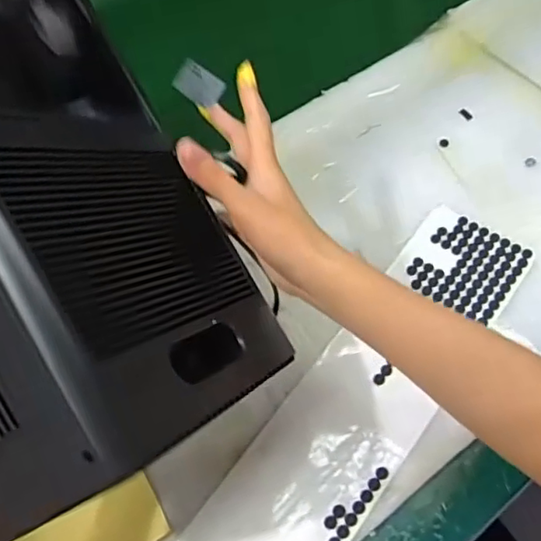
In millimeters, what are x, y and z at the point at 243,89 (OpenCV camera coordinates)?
(-19, -130, 441)

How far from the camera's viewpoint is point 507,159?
0.63 m

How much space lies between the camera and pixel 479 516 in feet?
1.49

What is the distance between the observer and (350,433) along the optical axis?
0.50m

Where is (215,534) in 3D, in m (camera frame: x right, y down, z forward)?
(-0.043, 0.207, 0.470)

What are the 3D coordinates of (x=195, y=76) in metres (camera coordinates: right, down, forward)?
(-0.058, -0.150, 0.481)

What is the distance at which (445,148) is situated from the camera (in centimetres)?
63.8

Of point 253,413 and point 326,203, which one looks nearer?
point 253,413

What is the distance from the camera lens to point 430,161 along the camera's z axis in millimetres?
632

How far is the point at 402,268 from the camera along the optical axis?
0.57 metres

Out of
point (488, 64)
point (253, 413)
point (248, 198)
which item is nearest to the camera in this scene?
point (248, 198)

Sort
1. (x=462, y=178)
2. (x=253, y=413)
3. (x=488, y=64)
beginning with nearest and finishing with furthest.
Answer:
(x=253, y=413) → (x=462, y=178) → (x=488, y=64)

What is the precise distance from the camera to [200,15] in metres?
0.64

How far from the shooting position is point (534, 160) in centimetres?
61.6

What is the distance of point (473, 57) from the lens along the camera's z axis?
684 mm

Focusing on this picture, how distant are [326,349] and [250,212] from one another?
0.645ft

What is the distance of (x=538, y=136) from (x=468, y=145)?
0.273 ft

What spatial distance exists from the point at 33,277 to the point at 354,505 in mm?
306

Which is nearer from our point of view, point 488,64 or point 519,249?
point 519,249

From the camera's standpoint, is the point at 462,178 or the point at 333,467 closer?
the point at 333,467

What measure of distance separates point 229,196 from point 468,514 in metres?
0.31

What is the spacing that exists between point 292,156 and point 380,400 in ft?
0.92
